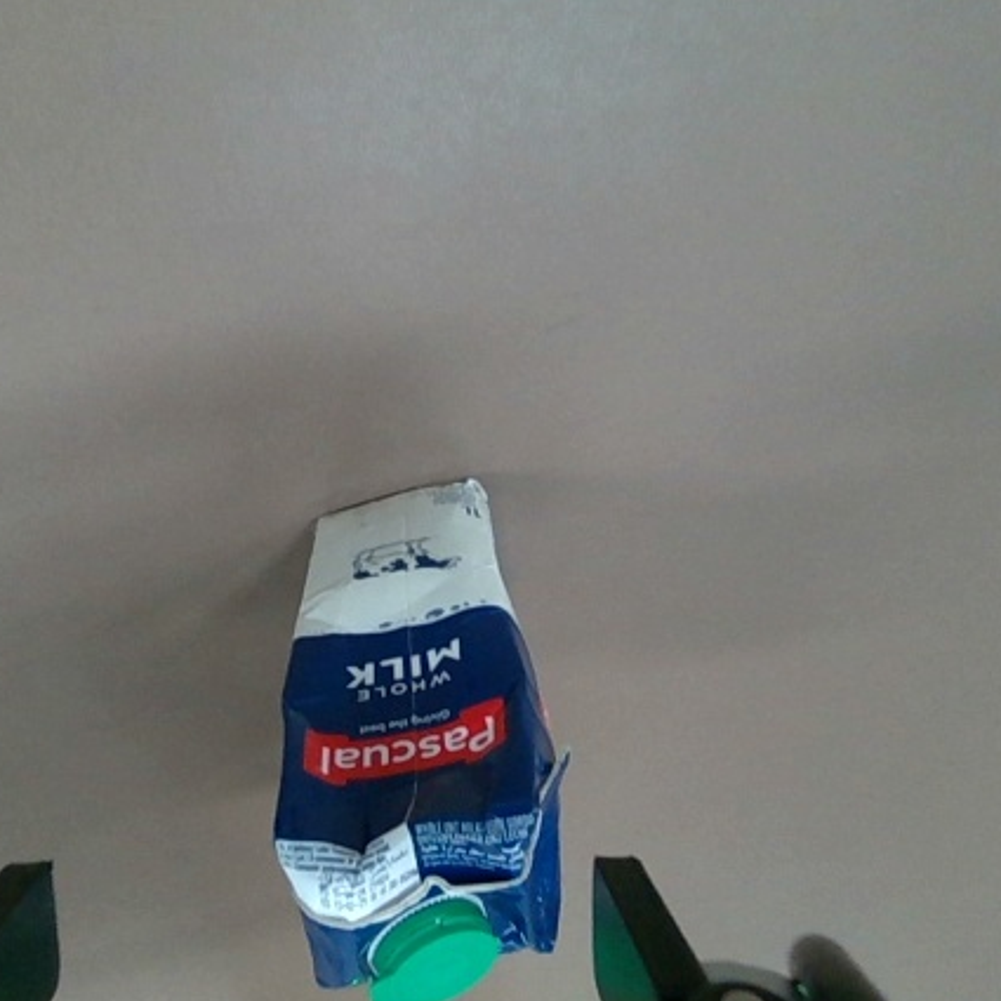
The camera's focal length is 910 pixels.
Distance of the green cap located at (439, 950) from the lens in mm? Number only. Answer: 224
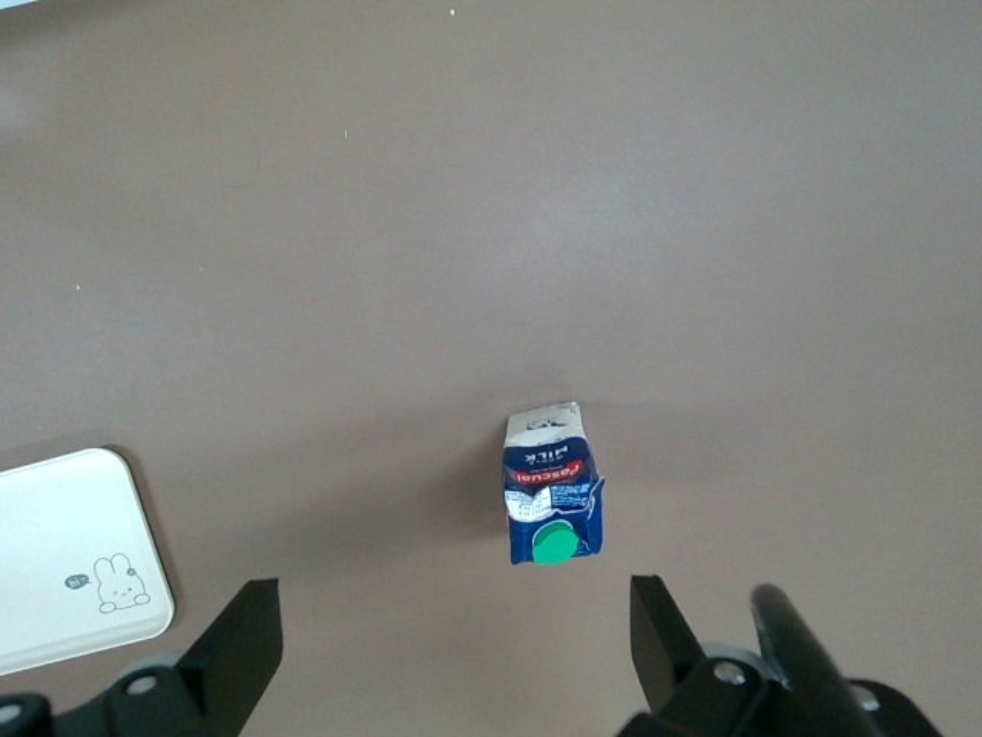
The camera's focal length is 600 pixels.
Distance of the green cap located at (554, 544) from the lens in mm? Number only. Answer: 428
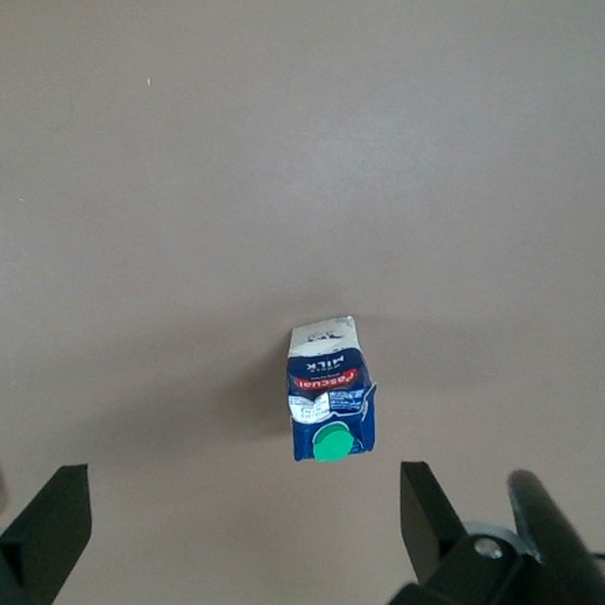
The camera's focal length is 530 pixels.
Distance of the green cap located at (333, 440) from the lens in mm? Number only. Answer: 430
